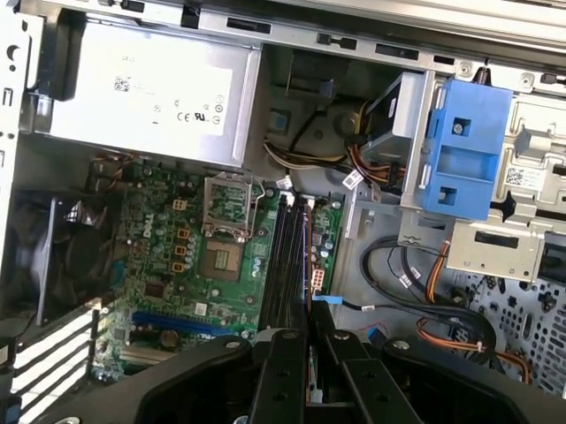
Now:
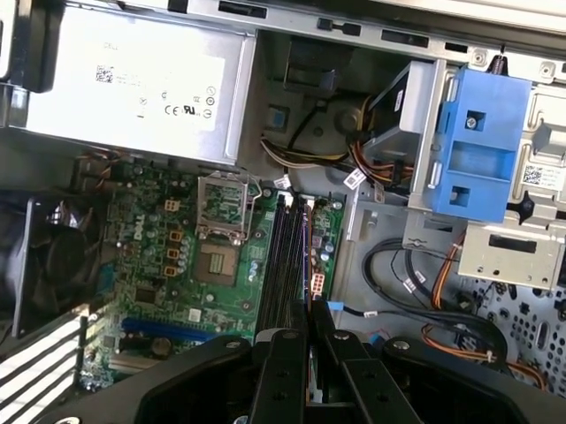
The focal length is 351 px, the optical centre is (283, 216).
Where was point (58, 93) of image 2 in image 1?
[80, 101]
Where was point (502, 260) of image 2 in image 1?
[487, 254]
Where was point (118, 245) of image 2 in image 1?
[129, 242]
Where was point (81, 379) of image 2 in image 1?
[93, 369]
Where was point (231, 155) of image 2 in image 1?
[238, 158]
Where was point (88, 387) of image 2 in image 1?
[100, 377]
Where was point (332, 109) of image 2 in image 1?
[331, 113]
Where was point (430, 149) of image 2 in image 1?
[420, 152]
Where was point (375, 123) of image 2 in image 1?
[371, 127]
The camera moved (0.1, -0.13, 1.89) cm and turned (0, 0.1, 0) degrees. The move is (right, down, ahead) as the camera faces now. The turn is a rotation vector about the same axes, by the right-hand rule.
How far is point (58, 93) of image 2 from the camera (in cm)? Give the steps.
Same point in image 1: (80, 101)
Lens distortion: small
Without the rotation = (80, 101) rotated by (0, -0.1, 0) degrees = (79, 101)
Parallax in x = 79 - 58 = 21 px
Pixels from centre = 79 - 283 = -204 px
Depth = (focal length * move right - pixels from centre * move ahead) / parallax = (351 * 0.1 - (-204) * 1.89) / 21 = (35.1 - (-385.56)) / 21 = 420.66 / 21 = 20.0 cm
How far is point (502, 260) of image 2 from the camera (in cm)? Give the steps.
Same point in image 1: (487, 254)
Lens distortion: small
Without the rotation = (487, 254) rotated by (0, -0.1, 0) degrees = (486, 254)
Parallax in x = 486 - 502 = -16 px
Pixels from centre = 486 - 283 = 203 px
Depth = (focal length * move right - pixels from centre * move ahead) / parallax = (351 * 0.1 - 203 * 1.89) / (-16) = (35.1 - 383.67) / (-16) = -348.57 / (-16) = 21.8 cm
